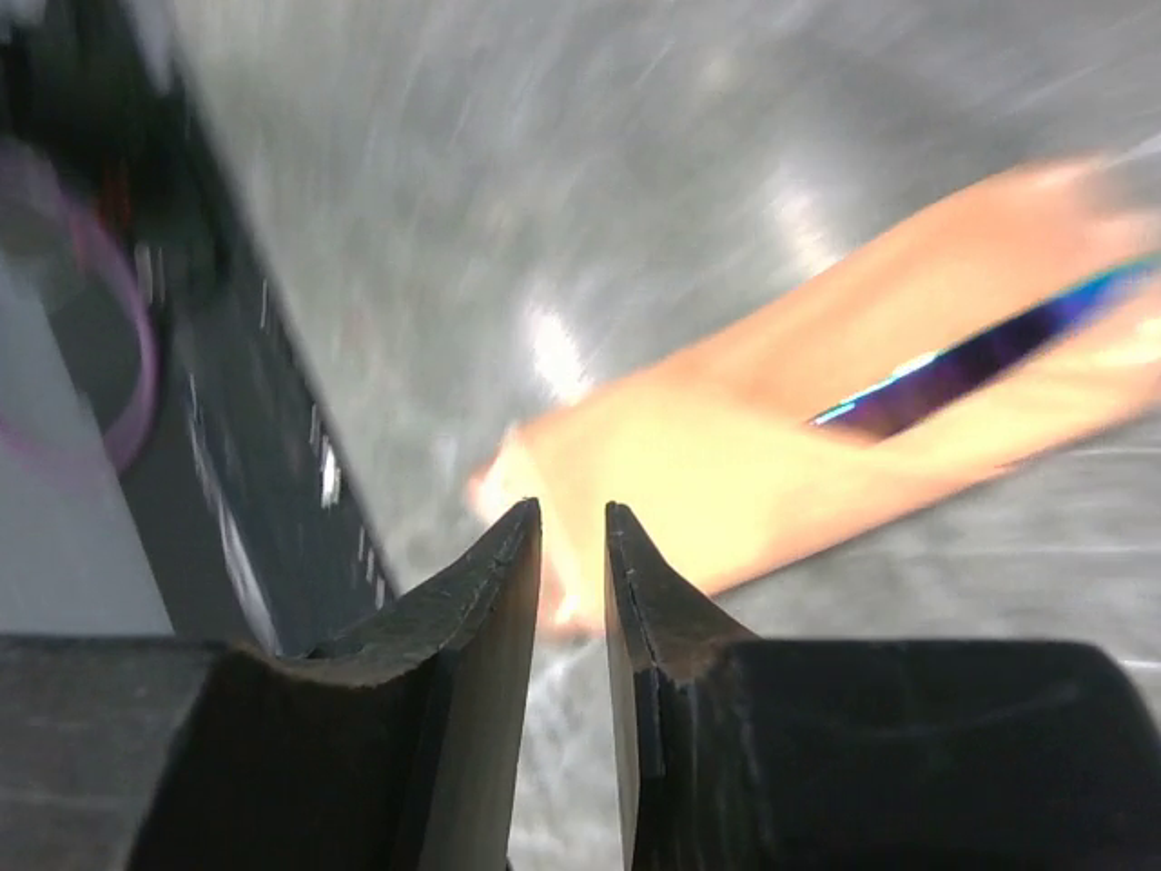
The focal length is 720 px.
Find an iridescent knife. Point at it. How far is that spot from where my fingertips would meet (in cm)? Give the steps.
Where the fingertips would meet: at (568, 520), depth ≈ 14.9 cm
Iridescent knife: at (929, 381), depth ≈ 25.3 cm
Forward = object depth − fingertip depth = 25.3 − 14.9 = 10.4 cm
Right of the fingertips ≈ 12.5 cm
Down from the fingertips ≈ -3.6 cm
Distance = √(forward² + right² + down²) = √(10.4² + 12.5² + (-3.6)²) = 16.7 cm
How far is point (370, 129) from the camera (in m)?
0.336
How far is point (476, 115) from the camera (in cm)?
32.1
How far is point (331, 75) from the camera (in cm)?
34.3
